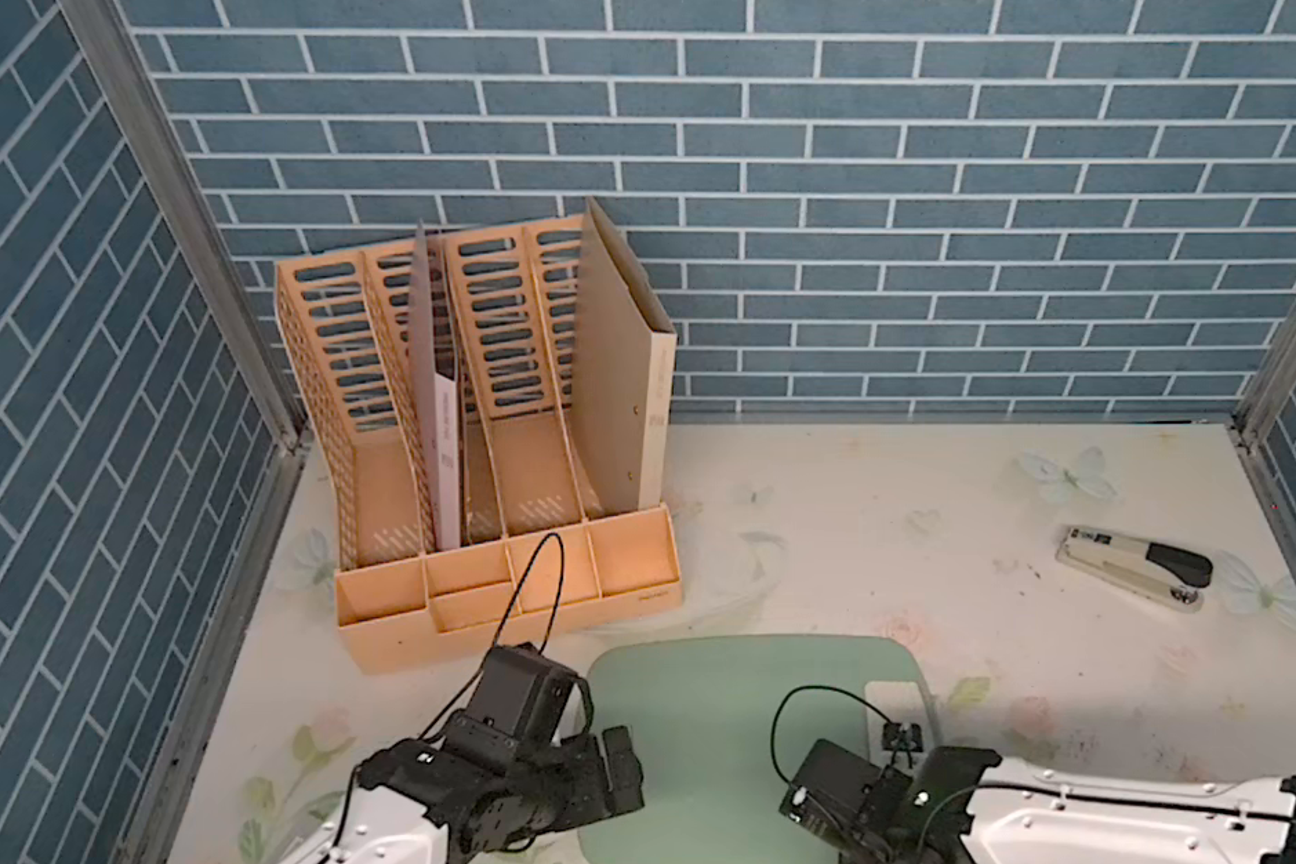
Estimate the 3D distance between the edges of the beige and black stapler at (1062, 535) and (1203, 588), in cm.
14.8
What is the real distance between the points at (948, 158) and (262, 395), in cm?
82.3
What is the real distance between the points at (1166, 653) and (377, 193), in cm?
93.2
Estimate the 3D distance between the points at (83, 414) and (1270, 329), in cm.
123.7
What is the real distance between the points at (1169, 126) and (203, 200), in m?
0.962
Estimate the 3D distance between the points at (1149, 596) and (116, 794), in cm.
102.8
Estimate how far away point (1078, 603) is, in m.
1.077
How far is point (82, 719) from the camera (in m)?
0.879
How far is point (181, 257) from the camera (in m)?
1.050
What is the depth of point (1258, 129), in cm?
98.2
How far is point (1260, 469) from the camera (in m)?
1.260
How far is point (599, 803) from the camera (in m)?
0.765
